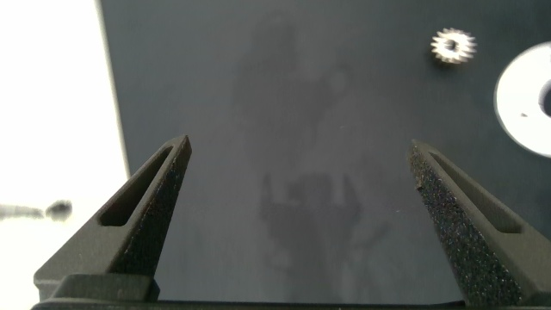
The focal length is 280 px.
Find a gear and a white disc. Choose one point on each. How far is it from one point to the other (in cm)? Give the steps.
Gear: pixel (454, 46), depth ≈ 34.9 cm
White disc: pixel (523, 87), depth ≈ 34.9 cm
Difference across the image ≈ 10.1 cm
Depth difference = 34.9 - 34.9 = 0.0 cm
Straight-line distance = √(difference across the image² + depth difference²) = √(10.1² + 0.0²) = 10.1 cm
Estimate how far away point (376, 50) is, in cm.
37.9
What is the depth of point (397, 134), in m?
0.37
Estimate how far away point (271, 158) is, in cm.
39.0
